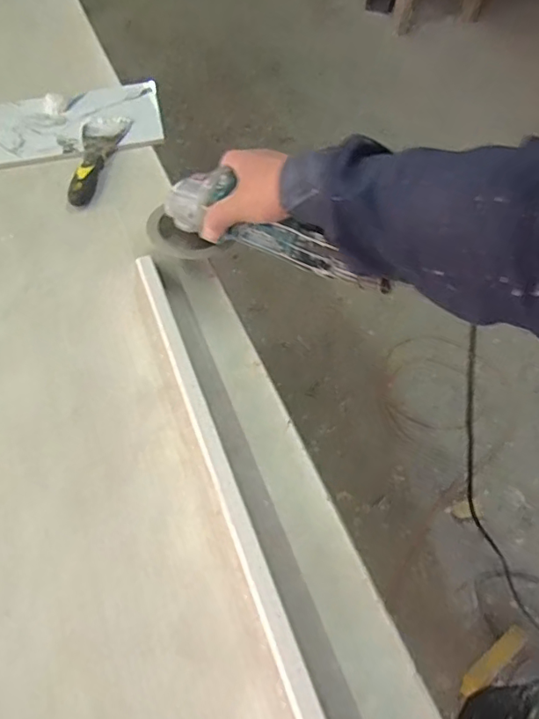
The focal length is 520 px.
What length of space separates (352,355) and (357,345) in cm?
6.1

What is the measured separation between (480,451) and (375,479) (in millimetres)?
319

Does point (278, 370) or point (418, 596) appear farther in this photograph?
point (278, 370)

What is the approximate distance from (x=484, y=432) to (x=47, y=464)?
4.285ft

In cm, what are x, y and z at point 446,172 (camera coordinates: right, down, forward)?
(12.8, -13.6, 37.9)

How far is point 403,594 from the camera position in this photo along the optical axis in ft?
4.08

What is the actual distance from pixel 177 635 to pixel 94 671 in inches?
2.52

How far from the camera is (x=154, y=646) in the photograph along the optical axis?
1.319 feet

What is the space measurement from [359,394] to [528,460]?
1.603 ft

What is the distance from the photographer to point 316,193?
0.44 meters

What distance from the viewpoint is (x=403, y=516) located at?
1353 millimetres

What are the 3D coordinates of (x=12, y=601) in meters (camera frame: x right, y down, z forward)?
(-0.208, 0.195, 0.422)

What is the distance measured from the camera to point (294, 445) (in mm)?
494

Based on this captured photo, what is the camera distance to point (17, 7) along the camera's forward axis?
1092mm

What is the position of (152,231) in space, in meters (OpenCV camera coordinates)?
(-0.134, -0.147, 0.586)

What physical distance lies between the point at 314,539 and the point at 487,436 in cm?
120.6

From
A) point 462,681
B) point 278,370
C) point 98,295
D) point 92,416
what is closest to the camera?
point 92,416

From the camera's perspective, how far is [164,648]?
0.40 m

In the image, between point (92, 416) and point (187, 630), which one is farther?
point (92, 416)

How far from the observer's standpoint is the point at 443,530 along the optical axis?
4.388 feet

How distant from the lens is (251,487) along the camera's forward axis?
1.543 feet

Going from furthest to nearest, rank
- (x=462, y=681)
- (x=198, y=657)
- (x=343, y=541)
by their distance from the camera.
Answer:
(x=462, y=681) → (x=343, y=541) → (x=198, y=657)
